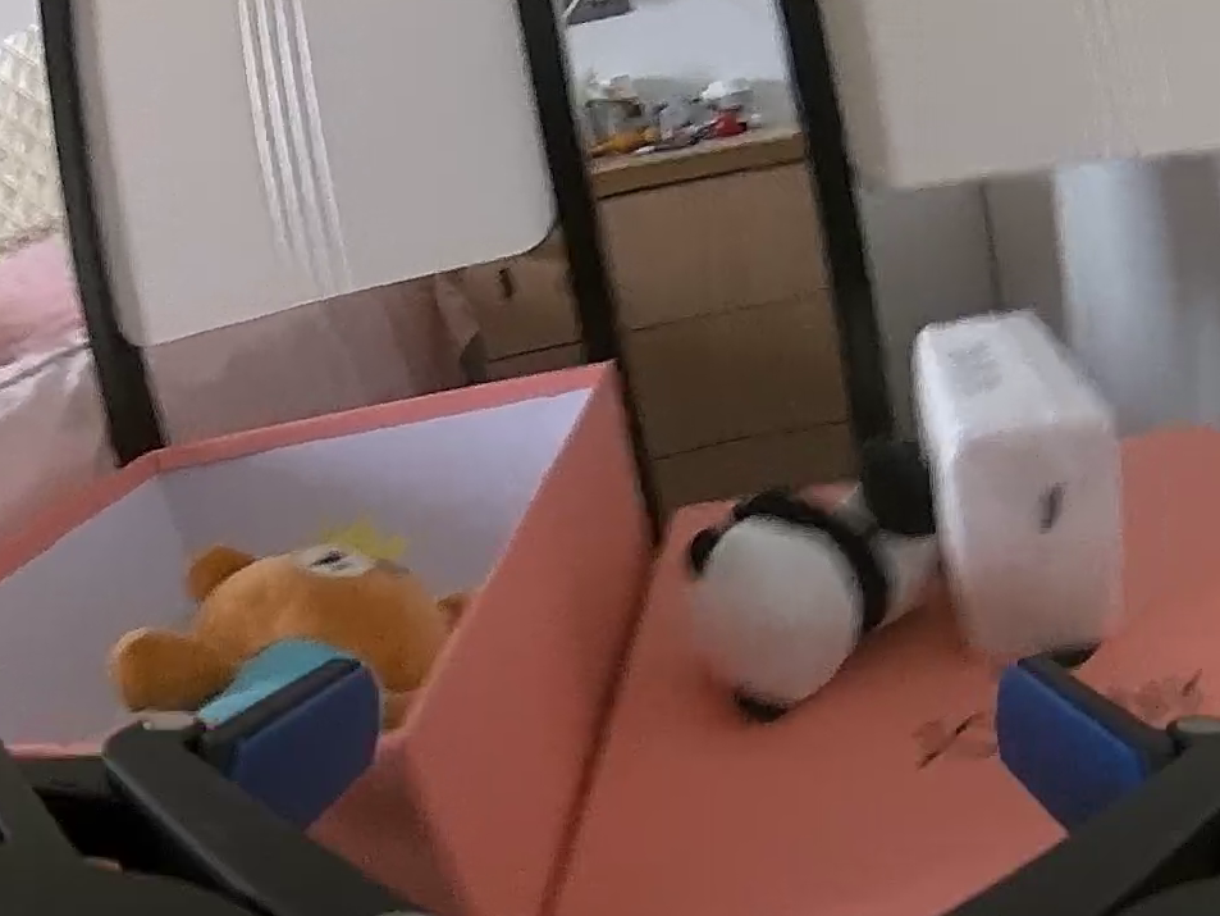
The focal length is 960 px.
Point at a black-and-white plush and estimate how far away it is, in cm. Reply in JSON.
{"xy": [799, 582], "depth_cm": 31.1}
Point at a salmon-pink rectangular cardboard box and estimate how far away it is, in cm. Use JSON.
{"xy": [17, 668], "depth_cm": 38.6}
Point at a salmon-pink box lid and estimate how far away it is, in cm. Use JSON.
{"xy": [877, 807], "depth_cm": 25.9}
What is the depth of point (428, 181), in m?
0.51
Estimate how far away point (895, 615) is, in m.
0.33
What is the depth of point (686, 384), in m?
1.03
